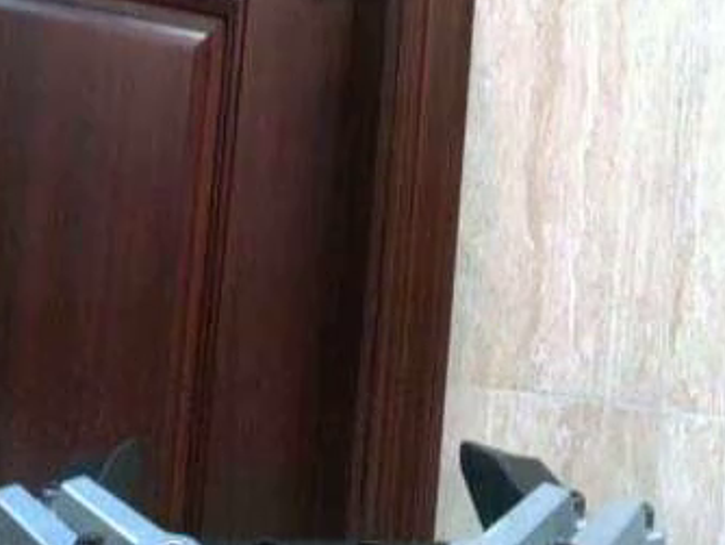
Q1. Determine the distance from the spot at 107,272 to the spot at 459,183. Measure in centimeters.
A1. Around 33.5 cm

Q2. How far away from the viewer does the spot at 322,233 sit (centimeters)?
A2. Around 72.5 cm

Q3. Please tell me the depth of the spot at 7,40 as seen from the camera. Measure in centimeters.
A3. Around 62.4 cm

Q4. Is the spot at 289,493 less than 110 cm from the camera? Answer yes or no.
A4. Yes

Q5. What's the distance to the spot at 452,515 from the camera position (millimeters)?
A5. Around 667 mm

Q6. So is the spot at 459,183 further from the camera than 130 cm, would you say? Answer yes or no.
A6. No

